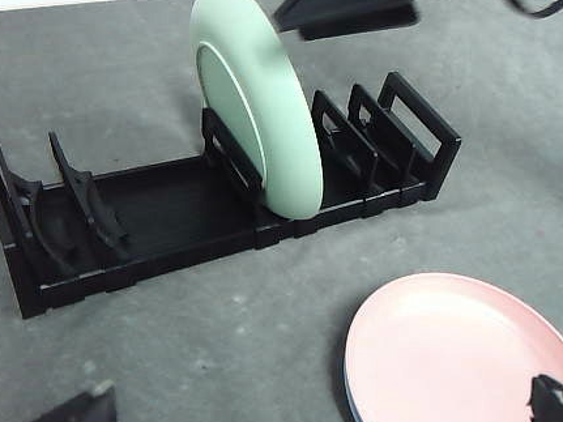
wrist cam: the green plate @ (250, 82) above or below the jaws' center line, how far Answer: 3.9 centimetres up
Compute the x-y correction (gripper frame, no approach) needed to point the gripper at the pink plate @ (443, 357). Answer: 9.6 centimetres right, then 17.9 centimetres down
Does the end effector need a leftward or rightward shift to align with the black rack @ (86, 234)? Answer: left
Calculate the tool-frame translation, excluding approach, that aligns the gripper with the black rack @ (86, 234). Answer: 19.5 centimetres left, then 8.3 centimetres down
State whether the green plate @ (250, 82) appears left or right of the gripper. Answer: left
